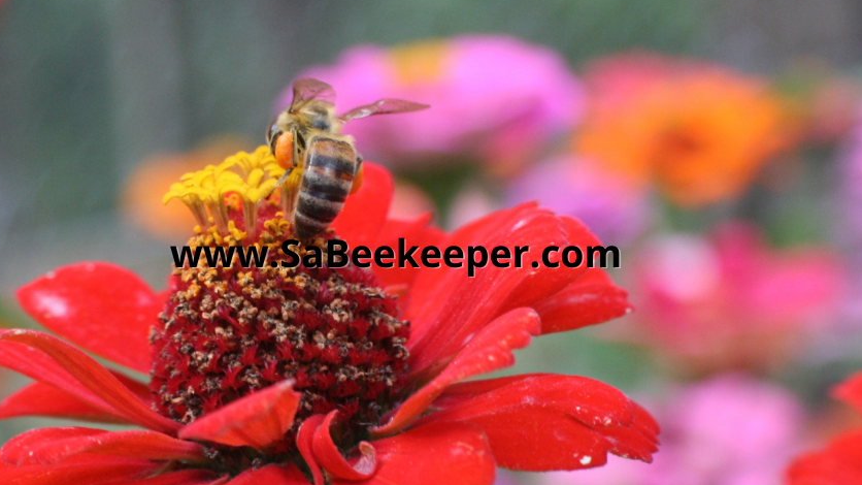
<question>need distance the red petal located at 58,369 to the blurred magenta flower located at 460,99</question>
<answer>around 125 millimetres</answer>
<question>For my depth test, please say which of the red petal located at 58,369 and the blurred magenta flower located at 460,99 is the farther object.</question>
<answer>the blurred magenta flower</answer>
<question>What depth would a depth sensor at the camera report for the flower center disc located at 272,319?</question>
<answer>around 155 millimetres</answer>
